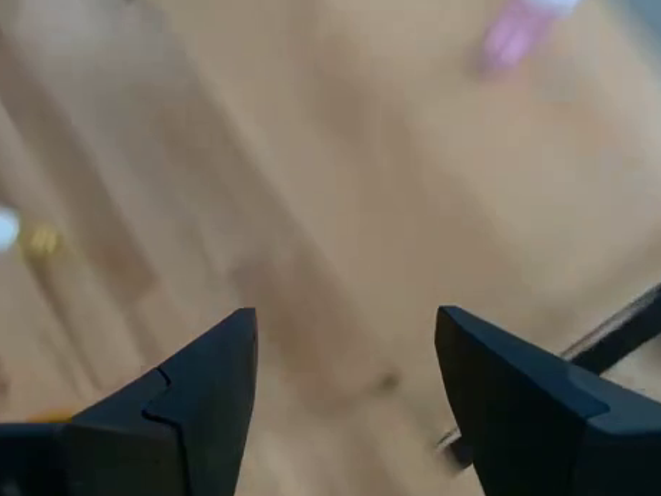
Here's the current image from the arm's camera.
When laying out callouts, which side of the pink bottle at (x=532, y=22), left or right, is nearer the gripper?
Left
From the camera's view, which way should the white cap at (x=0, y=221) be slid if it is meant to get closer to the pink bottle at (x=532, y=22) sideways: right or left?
Right
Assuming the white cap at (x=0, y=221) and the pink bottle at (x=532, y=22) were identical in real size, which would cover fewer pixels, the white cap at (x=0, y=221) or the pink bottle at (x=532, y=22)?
The white cap
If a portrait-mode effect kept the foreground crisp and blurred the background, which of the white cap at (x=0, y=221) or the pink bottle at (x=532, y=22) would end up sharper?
The pink bottle
